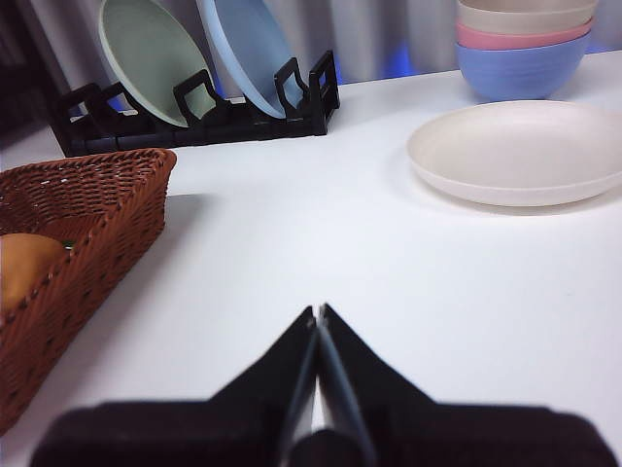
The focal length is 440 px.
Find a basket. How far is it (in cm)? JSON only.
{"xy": [100, 201], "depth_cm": 43.5}
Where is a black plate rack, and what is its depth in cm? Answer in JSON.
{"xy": [104, 130], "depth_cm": 63.6}
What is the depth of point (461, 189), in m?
0.350
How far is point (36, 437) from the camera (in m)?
0.243
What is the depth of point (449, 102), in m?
0.589
